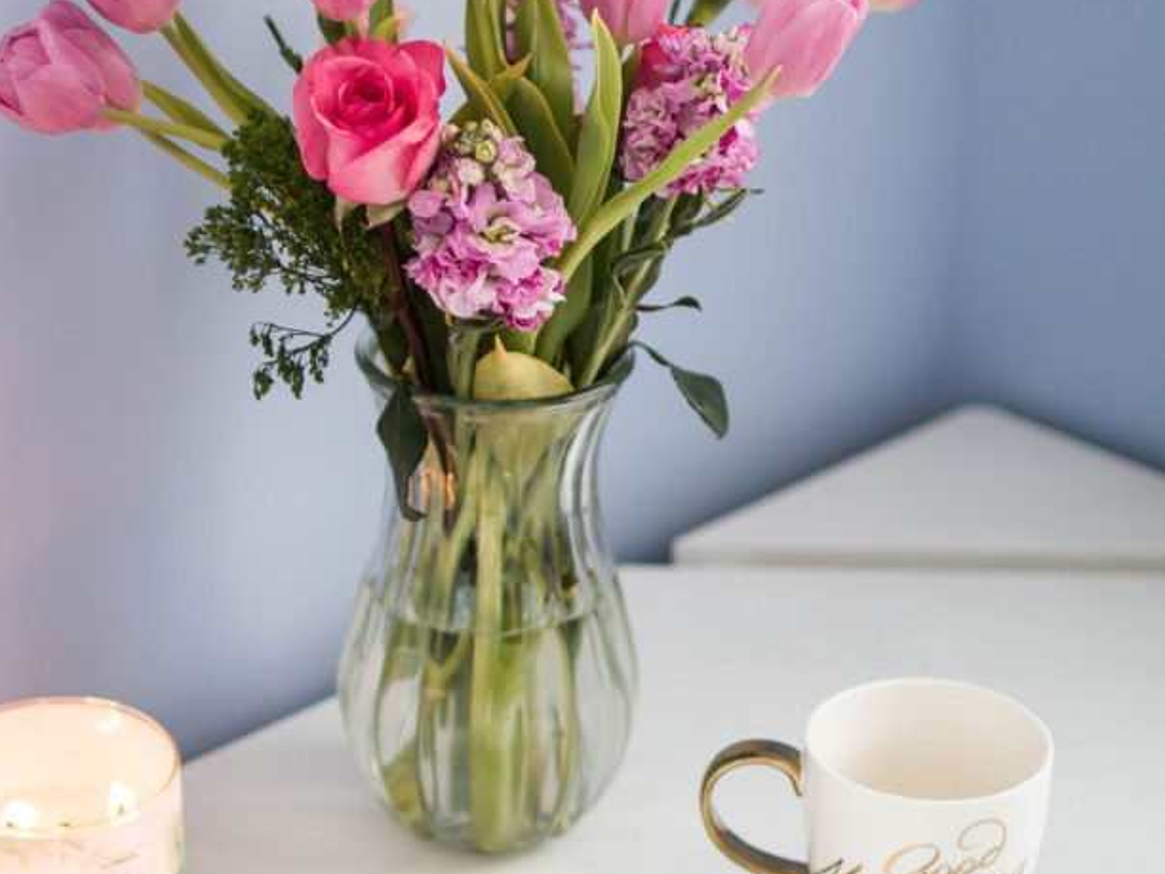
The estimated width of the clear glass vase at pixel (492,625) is eleven centimetres.
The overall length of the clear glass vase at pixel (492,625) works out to eighteen centimetres.
